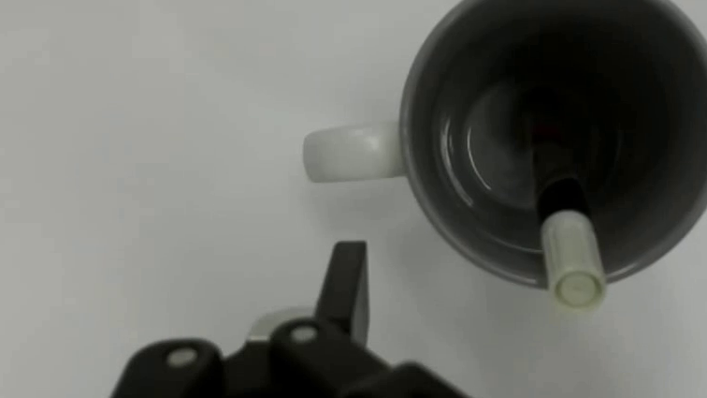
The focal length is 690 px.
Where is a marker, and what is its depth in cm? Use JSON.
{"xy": [571, 246], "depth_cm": 17.2}
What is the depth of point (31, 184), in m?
0.33
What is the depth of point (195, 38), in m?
0.32
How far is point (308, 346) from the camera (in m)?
0.11
